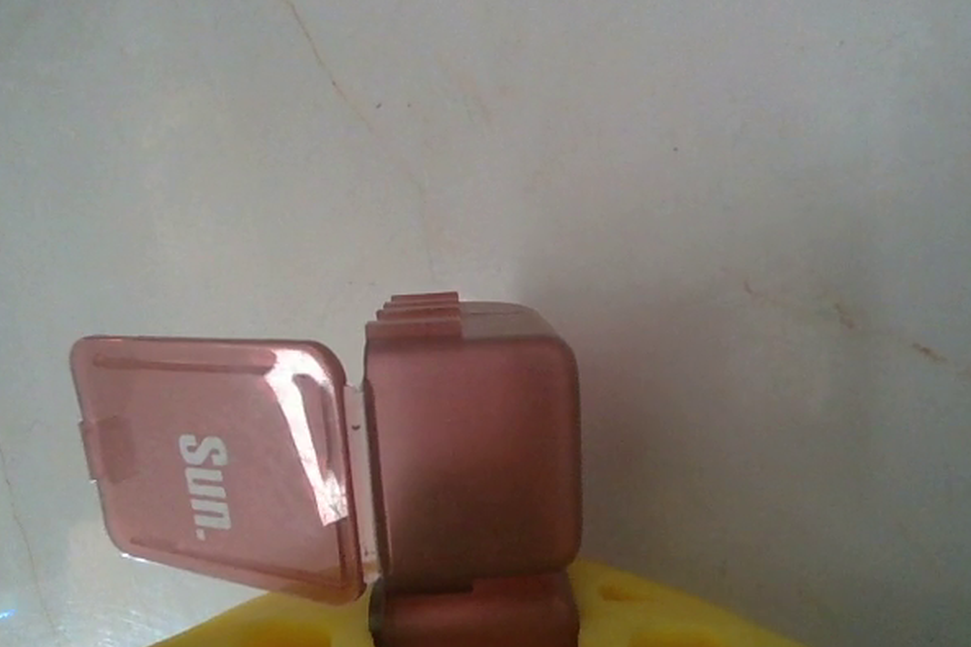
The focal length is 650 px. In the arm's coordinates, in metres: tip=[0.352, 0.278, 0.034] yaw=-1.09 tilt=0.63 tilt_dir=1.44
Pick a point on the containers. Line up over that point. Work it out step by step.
Containers: at (470, 459)
Going straight down, the gripper lands at: (538, 546)
Error right in the picture: about 0.012 m (measured parallel to the ground, though from here the point appears left of the landing spot)
Error up in the picture: about 0.027 m
Picture right, in the arm's axes = (cos(yaw), sin(yaw)) = (cos(-1.09), sin(-1.09)) = (0.462, -0.887)
Picture up, in the arm's axes = (-sin(yaw), cos(yaw)) = (0.887, 0.462)
Move = error right * picture right + error up * picture up = 0.012 * (0.462, -0.887) + 0.027 * (0.887, 0.462) = (0.029, 0.002) m
Target = tip + move = (0.352, 0.278) + (0.029, 0.002) = (0.381, 0.280) m
Length of the move = sqrt(0.029^2 + 0.002^2) = 0.029 m
Already lined up (within 0.02 m)? 0.029 >= 0.02, so no
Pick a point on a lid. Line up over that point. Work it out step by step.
Lid: at (215, 487)
Going straight down, the gripper lands at: (538, 546)
Error right in the picture: about -0.017 m
Error up in the picture: about 0.021 m
Picture right, in the arm's axes = (cos(yaw), sin(yaw)) = (cos(-1.09), sin(-1.09)) = (0.462, -0.887)
Picture up, in the arm's axes = (-sin(yaw), cos(yaw)) = (0.887, 0.462)
Move = error right * picture right + error up * picture up = -0.017 * (0.462, -0.887) + 0.021 * (0.887, 0.462) = (0.011, 0.025) m
Target = tip + move = (0.352, 0.278) + (0.011, 0.025) = (0.363, 0.303) m
Length of the move = sqrt(0.011^2 + 0.025^2) = 0.027 m
Already lined up (within 0.02 m)? 0.027 >= 0.02, so no
